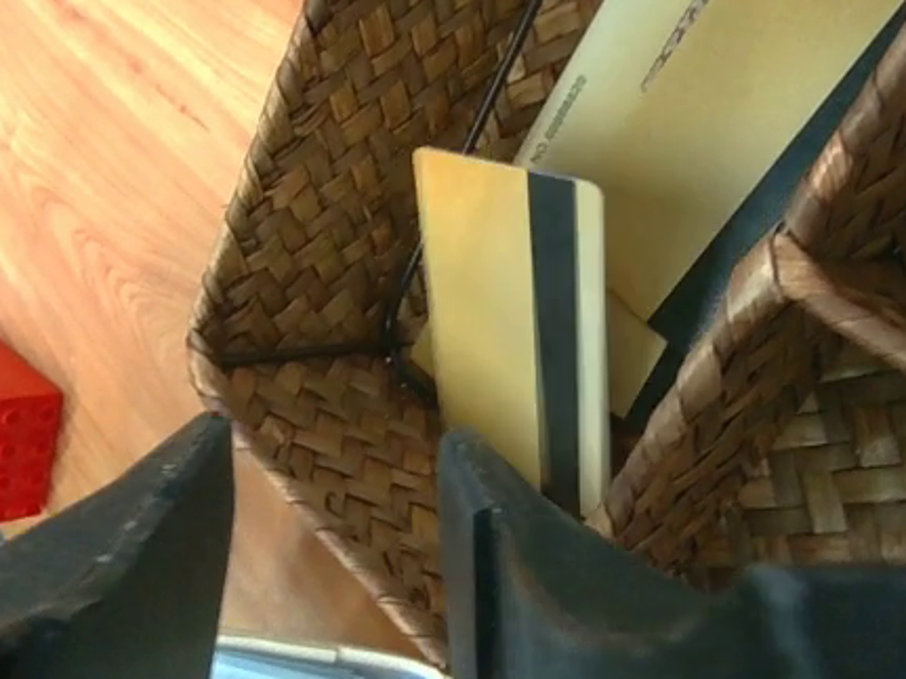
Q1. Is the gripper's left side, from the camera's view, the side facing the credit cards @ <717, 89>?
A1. No.

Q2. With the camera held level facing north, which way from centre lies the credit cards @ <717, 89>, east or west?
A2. East.

